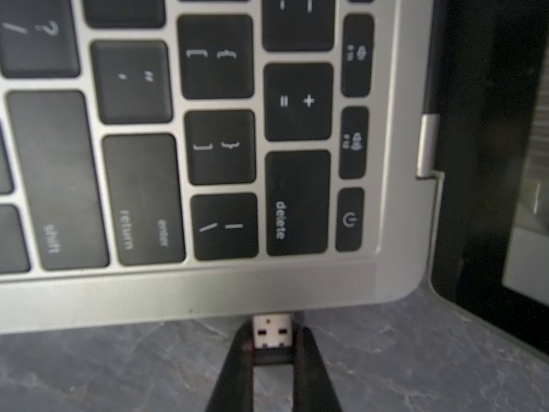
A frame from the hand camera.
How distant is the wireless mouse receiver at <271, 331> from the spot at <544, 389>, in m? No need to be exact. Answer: 0.11 metres
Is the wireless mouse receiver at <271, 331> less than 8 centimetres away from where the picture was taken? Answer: No
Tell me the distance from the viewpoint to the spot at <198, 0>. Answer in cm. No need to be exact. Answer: 6 centimetres
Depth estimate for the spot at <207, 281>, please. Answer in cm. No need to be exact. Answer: 8 centimetres
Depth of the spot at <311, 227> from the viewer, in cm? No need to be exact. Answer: 8 centimetres
